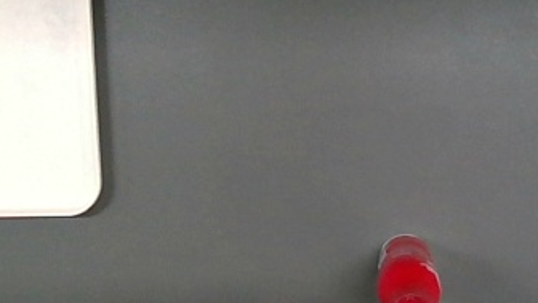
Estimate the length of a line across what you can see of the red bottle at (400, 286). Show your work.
Physical size ≈ 5.1 cm
Edge pixels: (377, 286), (441, 286)
Size in pixels = 441 − 377 = 64 px
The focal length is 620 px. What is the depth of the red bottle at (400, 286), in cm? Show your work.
Distance = focal length × physical size ÷ size in pixels = 620 × 5.1 ÷ 64 = 49.4 cm
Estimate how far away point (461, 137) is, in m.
0.602
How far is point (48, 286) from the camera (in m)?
0.630
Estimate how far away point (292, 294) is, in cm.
62.3
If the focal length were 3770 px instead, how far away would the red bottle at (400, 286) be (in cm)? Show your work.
Distance = focal length × physical size ÷ size in pixels = 3770 × 5.1 ÷ 64 = 300.4 cm
